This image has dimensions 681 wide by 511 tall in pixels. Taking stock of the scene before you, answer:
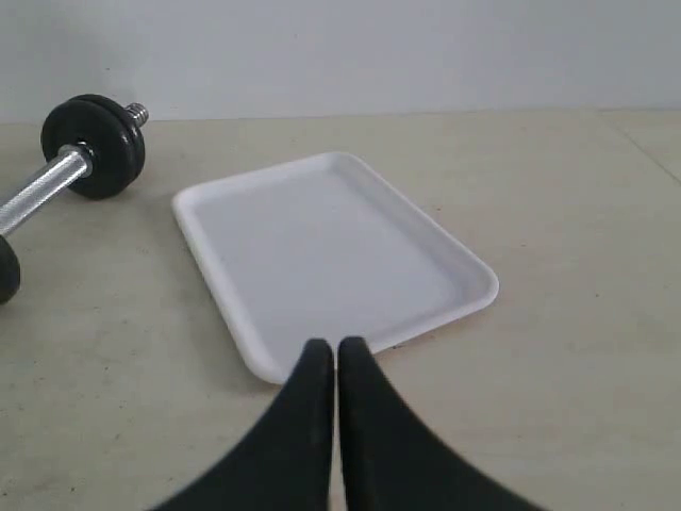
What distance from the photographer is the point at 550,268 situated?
428mm

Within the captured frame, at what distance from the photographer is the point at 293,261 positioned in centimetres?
43.6

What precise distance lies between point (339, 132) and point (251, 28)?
0.155 metres

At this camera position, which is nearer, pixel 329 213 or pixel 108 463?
pixel 108 463

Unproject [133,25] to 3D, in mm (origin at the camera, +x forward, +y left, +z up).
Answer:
(594, 230, 233)

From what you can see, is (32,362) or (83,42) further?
(83,42)

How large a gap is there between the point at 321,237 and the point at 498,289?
154 mm

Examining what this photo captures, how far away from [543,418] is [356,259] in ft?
0.608

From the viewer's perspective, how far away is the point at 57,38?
59.8 cm

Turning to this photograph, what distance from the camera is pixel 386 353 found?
1.165 feet

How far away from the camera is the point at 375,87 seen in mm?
659

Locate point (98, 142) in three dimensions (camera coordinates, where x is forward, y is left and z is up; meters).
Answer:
(0.470, 0.214, 0.081)

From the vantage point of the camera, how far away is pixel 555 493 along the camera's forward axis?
10.90 inches

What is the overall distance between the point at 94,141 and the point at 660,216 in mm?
520

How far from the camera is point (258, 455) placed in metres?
0.072

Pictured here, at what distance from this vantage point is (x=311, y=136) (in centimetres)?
63.3

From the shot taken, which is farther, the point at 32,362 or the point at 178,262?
the point at 178,262

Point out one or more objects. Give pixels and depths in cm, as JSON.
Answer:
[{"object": "tray", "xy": [330, 246], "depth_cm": 45.2}]
